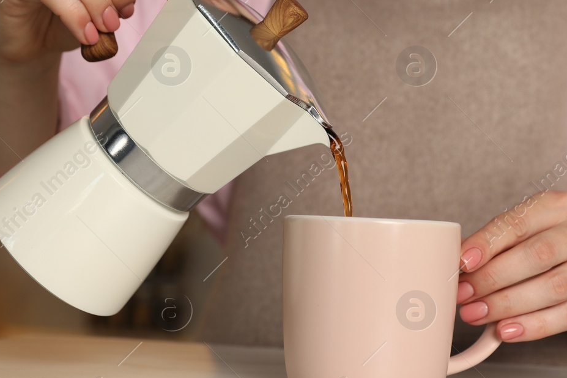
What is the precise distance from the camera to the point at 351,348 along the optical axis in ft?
1.63

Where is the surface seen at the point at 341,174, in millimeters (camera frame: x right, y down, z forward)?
(39, -10, 555)

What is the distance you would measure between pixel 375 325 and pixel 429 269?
47mm

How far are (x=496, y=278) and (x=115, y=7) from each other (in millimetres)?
337

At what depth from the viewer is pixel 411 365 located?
50 cm

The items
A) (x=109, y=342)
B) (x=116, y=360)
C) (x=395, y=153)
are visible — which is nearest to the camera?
(x=116, y=360)

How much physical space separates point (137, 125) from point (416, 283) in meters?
0.19

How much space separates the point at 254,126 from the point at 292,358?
153 millimetres

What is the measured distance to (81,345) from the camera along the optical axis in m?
0.72

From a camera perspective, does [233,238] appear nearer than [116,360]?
No

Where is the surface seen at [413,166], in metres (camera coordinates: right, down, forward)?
(0.14, -0.03, 0.91)

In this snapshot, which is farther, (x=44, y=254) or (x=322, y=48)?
(x=322, y=48)

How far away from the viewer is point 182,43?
0.47m

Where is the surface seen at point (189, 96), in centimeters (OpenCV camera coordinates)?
(-5, -5, 48)

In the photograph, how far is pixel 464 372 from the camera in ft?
2.21

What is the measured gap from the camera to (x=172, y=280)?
233 cm

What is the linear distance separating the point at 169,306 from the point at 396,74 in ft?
5.18

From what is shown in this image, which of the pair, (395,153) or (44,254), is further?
(395,153)

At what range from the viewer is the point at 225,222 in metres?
1.10

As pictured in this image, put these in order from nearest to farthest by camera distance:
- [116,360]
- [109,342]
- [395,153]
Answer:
[116,360]
[109,342]
[395,153]

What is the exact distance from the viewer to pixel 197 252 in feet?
7.73

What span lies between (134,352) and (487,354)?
290 millimetres

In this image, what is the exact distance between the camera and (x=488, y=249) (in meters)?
0.59
